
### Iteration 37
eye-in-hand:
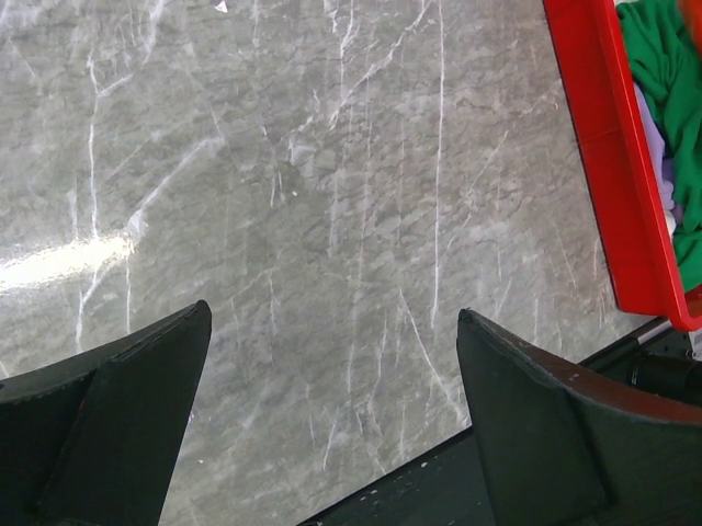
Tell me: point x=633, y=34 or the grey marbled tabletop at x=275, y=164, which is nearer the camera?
The grey marbled tabletop at x=275, y=164
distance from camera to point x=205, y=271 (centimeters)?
32.5 centimeters

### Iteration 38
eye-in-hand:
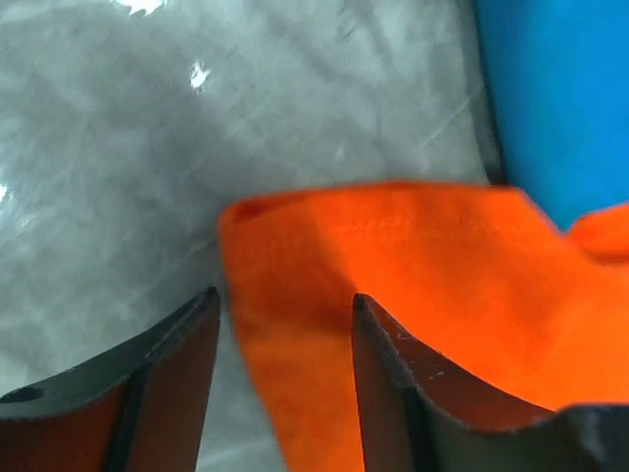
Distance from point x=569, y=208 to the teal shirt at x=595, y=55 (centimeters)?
4.3 centimeters
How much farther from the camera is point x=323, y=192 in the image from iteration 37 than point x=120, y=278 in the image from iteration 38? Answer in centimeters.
22.5 centimeters

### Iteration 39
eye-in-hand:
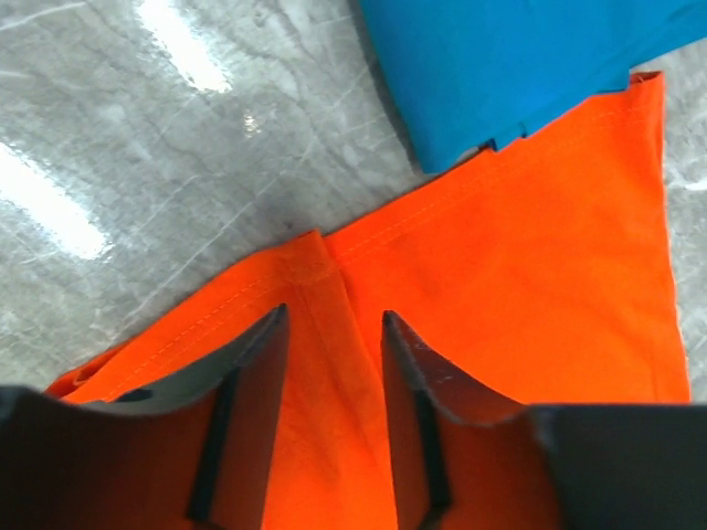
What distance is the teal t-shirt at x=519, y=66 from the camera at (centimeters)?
16.7 centimeters
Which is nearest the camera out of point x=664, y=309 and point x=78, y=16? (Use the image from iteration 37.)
Point x=78, y=16
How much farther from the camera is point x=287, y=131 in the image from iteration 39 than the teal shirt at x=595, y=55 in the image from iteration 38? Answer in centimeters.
3.8 centimeters
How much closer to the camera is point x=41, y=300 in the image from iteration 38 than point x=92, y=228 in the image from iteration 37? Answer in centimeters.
16.1 centimeters
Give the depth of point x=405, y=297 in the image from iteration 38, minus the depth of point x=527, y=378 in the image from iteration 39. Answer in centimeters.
-9.5 centimeters
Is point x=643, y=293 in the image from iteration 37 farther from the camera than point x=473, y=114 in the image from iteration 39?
Yes
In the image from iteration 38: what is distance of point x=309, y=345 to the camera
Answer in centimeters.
15.9 centimeters
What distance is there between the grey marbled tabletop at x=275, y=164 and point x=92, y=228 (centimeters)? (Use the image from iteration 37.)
14.2 centimeters
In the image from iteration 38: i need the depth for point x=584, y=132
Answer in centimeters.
14.2 centimeters
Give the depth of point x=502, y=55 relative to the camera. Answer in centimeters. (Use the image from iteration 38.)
13.9 centimeters
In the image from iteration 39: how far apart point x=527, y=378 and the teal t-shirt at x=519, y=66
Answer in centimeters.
17.2 centimeters
